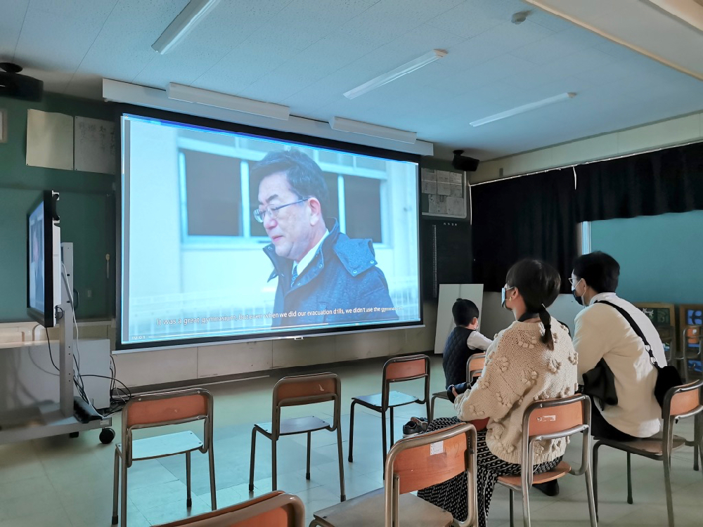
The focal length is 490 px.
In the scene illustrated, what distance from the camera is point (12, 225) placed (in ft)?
14.3

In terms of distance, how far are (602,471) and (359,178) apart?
3984 mm

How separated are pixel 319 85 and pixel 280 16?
126 cm

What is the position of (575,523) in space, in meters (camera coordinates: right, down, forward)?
(1.05, 1.22, 2.30)

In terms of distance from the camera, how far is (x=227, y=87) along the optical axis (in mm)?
4527

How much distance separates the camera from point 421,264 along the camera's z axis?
21.4 feet

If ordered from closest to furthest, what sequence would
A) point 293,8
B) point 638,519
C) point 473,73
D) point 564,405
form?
point 564,405 → point 638,519 → point 293,8 → point 473,73

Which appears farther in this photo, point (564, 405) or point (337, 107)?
point (337, 107)

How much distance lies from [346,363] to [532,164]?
3.79m

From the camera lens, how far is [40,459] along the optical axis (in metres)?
3.22

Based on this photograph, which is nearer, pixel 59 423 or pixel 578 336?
pixel 578 336

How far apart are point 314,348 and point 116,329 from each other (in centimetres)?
246

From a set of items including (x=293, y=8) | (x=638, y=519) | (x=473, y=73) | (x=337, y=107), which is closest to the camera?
(x=638, y=519)

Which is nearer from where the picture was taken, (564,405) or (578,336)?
(564,405)

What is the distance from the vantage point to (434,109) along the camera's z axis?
5258 mm

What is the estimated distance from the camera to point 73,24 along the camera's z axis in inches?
132

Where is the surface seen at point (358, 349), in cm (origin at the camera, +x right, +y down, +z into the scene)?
(9, 114, 652)

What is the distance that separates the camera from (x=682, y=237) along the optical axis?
545 cm

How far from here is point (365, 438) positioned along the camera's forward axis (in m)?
3.64

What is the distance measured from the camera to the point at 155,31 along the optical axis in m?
3.49

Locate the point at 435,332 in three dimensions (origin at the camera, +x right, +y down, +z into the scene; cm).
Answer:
(123, 100, 717)

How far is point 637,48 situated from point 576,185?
300 centimetres

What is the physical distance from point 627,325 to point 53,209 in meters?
3.51
